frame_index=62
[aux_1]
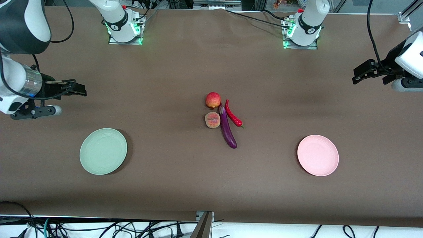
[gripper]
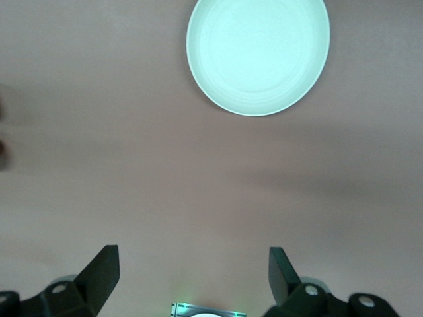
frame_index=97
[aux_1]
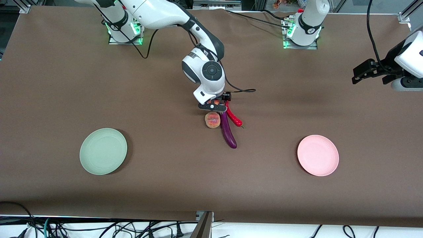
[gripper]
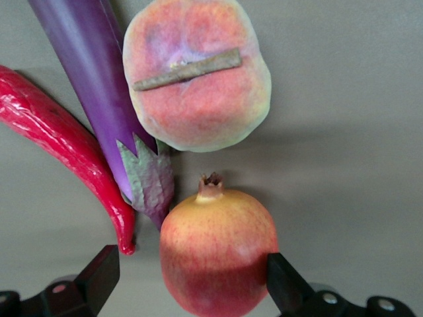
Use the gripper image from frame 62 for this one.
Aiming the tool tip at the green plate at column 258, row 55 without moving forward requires 91 mm to the right and 203 mm up.
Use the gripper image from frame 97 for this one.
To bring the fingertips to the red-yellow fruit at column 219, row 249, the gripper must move 14 mm to the right, 16 mm up and 29 mm back.
